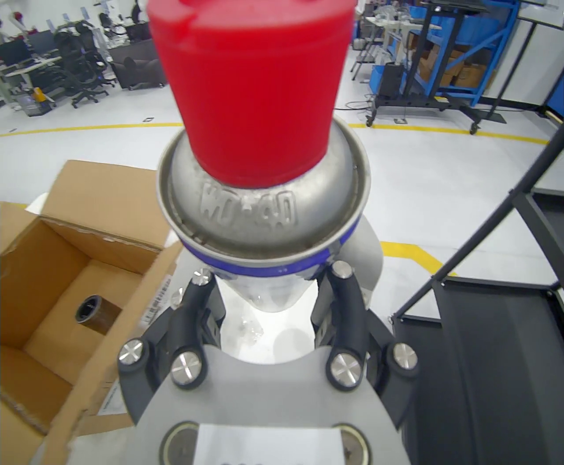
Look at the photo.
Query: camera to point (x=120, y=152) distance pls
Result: 212.7 cm
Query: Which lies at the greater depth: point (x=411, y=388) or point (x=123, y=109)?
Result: Point (x=123, y=109)
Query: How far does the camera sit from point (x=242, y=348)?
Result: 36.1 cm
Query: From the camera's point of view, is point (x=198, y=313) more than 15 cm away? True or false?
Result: False
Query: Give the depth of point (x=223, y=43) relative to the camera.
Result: 3.4 cm
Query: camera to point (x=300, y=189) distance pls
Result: 6.1 cm
